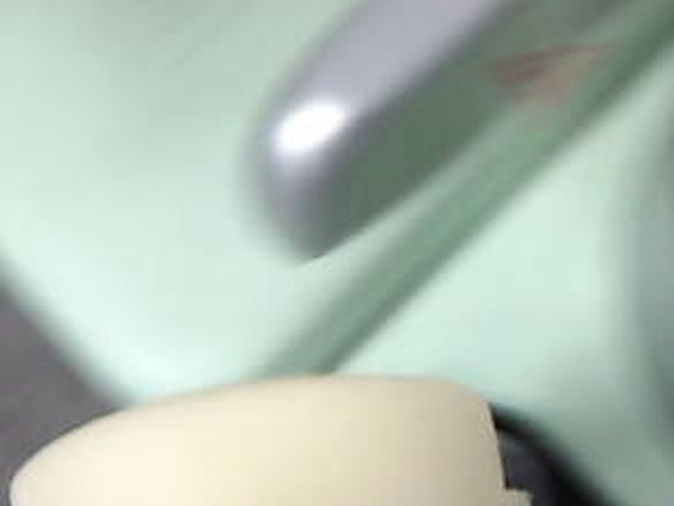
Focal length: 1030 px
Query: At what distance from the camera does the spot at pixel <194, 77> appear?
Result: 251mm
Query: Give me the direct distance from the spot at pixel <293, 302> to the spot at pixel <341, 100>.
Result: 51mm
Query: Depth-wise, the spot at pixel <392, 178> or the spot at pixel <40, 371>: which comes first?
Result: the spot at pixel <392, 178>
Query: What is the distance between the camera and the spot at pixel <341, 100>?
Result: 207mm
